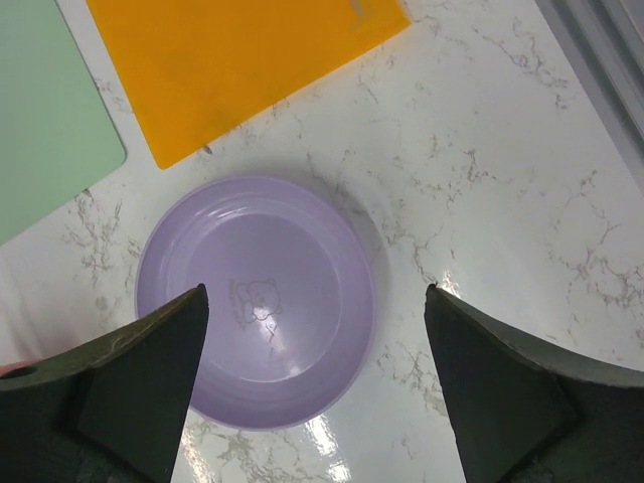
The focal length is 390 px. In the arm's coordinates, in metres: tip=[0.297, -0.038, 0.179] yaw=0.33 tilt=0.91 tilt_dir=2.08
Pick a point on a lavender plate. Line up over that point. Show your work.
Lavender plate: pixel (280, 262)
Where the gripper would land: (361, 274)
Error right in the image: about -0.068 m
Error up in the image: about 0.008 m
Image right, in the arm's axes = (cos(yaw), sin(yaw)) = (cos(0.33), sin(0.33)) = (0.946, 0.324)
Image up, in the arm's axes = (-sin(yaw), cos(yaw)) = (-0.324, 0.946)
Move = error right * image right + error up * image up = -0.068 * (0.946, 0.324) + 0.008 * (-0.324, 0.946) = (-0.067, -0.014) m
New position = tip + move = (0.297, -0.038) + (-0.067, -0.014) = (0.230, -0.052) m
Distance to move = sqrt((-0.067)^2 + (-0.014)^2) = 0.068 m
Lined up before the move (within 0.02 m)? 0.068 >= 0.02, so no
